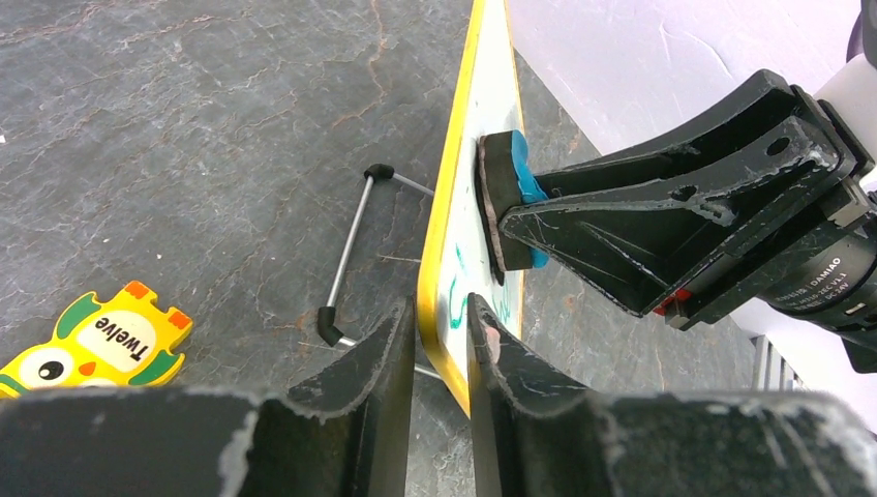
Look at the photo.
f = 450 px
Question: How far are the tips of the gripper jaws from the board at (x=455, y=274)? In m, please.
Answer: 0.016 m

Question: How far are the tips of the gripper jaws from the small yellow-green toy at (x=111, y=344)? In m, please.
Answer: 0.166 m

